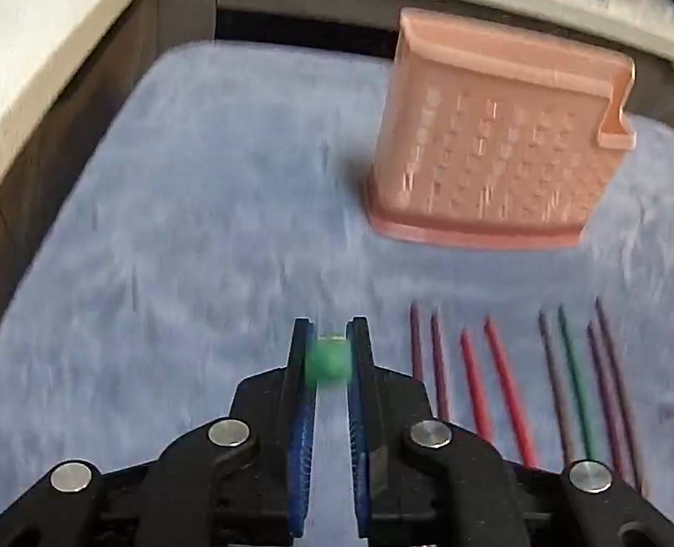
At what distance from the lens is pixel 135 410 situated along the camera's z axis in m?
0.255

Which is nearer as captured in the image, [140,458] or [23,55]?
[140,458]

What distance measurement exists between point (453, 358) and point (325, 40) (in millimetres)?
613

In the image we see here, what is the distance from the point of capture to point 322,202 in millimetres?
380

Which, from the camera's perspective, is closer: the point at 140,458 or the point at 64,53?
the point at 140,458

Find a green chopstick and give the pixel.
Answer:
(329, 361)

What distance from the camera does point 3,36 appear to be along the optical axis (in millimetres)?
344

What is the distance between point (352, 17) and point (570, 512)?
78.3 centimetres

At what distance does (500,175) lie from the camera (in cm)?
32.7

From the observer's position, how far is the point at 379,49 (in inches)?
30.25

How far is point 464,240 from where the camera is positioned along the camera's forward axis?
14.59 inches

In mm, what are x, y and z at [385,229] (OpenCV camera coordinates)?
(35, -32, 368)

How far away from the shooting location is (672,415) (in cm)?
29.6

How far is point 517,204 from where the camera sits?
1.147 feet

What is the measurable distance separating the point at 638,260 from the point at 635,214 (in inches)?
2.59

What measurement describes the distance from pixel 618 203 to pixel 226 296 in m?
0.368

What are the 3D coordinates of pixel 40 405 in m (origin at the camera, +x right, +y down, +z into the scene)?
(-0.160, 0.078, 0.243)

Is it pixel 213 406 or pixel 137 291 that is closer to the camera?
pixel 213 406
